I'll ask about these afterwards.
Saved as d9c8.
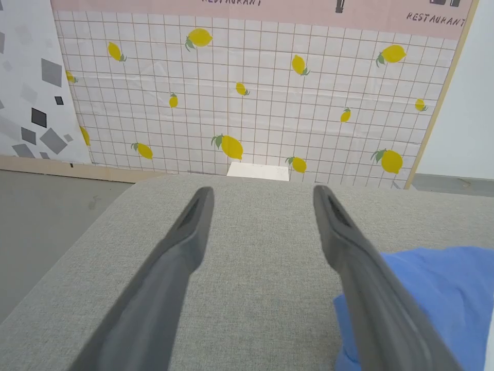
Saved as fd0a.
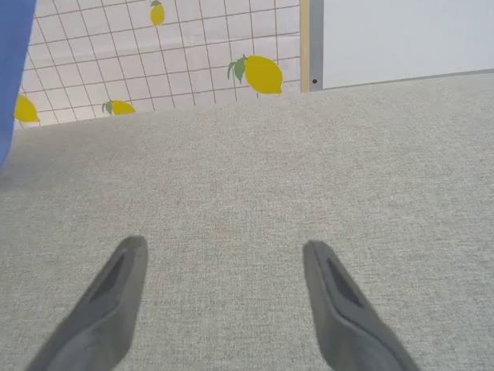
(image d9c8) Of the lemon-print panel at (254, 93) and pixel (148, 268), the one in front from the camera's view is pixel (148, 268).
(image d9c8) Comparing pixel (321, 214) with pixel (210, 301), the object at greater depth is pixel (210, 301).
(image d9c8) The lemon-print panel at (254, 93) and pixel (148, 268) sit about 82.6 cm from each other.
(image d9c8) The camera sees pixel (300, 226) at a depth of 32.4 cm.
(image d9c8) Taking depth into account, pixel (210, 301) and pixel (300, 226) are 14.6 cm apart.
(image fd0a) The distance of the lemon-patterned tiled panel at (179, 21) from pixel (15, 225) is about 68.1 cm.
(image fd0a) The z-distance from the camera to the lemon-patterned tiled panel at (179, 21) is 83.2 cm.
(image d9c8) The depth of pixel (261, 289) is 24.6 cm.
